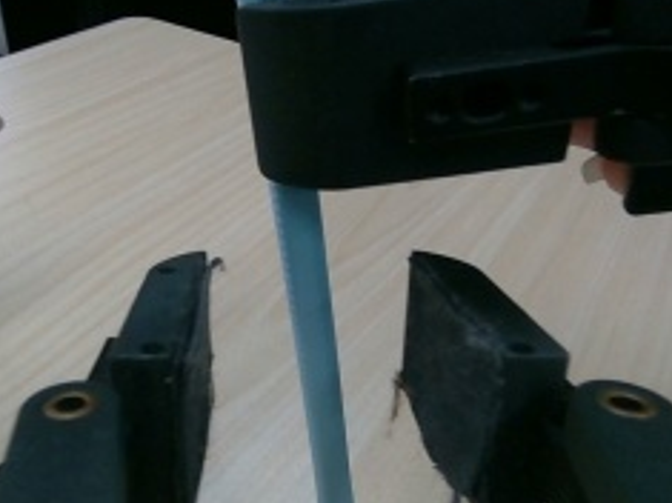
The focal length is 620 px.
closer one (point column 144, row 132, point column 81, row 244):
point column 81, row 244
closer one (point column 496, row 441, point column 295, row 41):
point column 295, row 41
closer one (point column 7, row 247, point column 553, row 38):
point column 553, row 38
